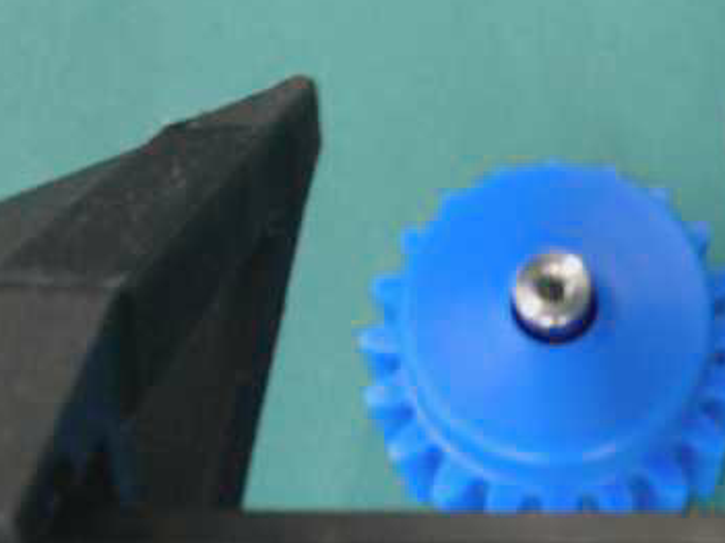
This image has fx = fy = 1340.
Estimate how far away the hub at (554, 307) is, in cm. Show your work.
Physical span: about 1.4 cm
Edges: (554, 252), (554, 343)
Span in pixels = 343 - 252 = 91 px
Depth = focal length * physical span / span in pixels = 1340 * 1.4 / 91 = 20.6 cm
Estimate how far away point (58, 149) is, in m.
0.272
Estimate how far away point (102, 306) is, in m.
0.094
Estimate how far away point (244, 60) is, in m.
0.282
